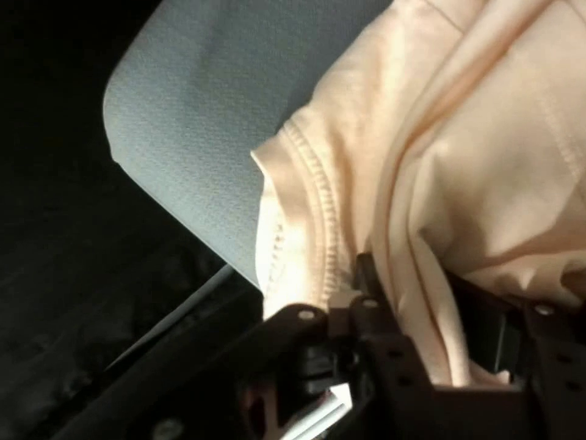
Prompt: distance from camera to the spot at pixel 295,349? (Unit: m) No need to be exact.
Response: approx. 0.11 m

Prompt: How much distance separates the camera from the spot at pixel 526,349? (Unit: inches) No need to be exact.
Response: approx. 4 in

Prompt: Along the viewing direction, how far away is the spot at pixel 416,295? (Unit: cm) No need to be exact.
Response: approx. 14 cm

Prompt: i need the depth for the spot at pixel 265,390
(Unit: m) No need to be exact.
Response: approx. 0.10 m

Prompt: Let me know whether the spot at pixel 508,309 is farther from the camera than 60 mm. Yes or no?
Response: yes

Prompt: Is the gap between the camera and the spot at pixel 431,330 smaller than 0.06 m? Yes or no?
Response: no

